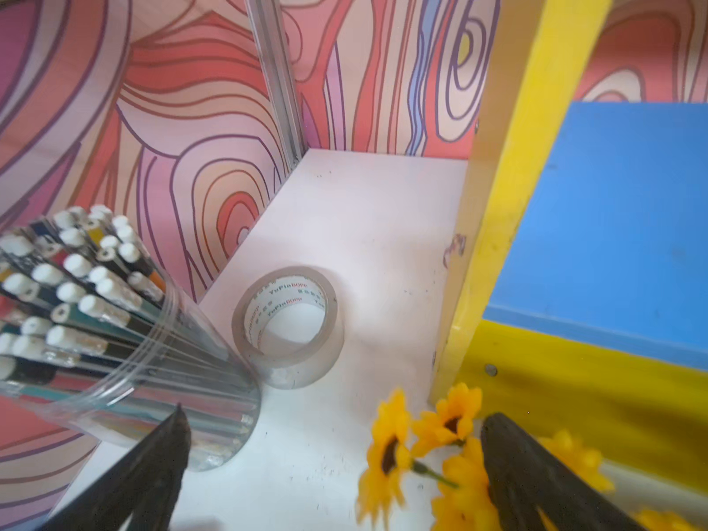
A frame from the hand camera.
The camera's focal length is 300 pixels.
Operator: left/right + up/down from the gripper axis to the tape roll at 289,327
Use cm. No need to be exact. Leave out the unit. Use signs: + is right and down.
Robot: (-5, 11)
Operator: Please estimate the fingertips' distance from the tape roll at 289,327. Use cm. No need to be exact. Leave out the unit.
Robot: 22
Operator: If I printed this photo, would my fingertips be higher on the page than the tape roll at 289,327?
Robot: no
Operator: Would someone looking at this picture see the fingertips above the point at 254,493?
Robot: yes
